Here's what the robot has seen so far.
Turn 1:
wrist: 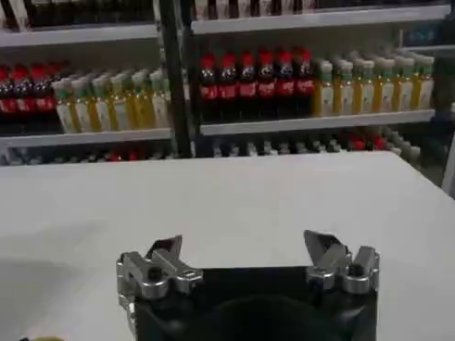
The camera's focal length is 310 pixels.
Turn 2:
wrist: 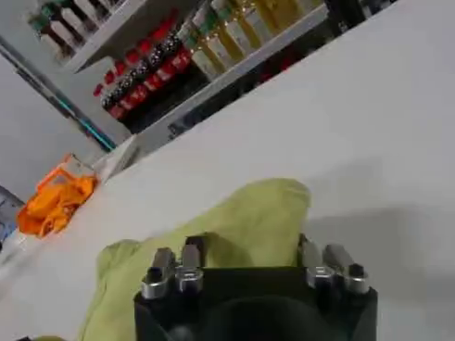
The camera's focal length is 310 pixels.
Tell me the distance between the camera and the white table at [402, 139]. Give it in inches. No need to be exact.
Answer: 9
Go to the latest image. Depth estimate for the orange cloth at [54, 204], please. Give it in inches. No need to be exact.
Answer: 33
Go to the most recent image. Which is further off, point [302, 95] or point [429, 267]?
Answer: point [302, 95]
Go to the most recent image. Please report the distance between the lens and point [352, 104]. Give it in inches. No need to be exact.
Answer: 12
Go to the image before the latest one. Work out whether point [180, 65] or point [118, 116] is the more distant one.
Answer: point [118, 116]
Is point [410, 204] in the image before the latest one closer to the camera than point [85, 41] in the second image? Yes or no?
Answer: yes
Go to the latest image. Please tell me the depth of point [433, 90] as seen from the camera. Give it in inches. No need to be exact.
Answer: 10
